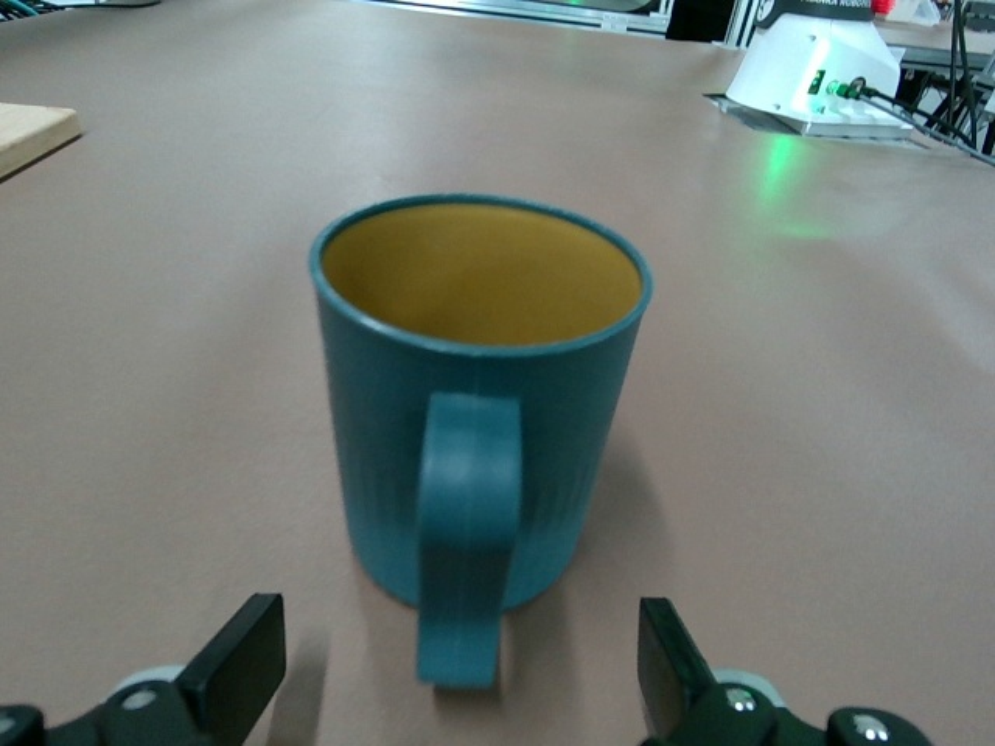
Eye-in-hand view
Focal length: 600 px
**Question:** Determine the displacement, expressed in the gripper frame, that brings the fingertips to the cup seen at (481,404). (Unit: cm) A rough figure will do.
**Answer:** 1 cm right, 6 cm up, 4 cm back

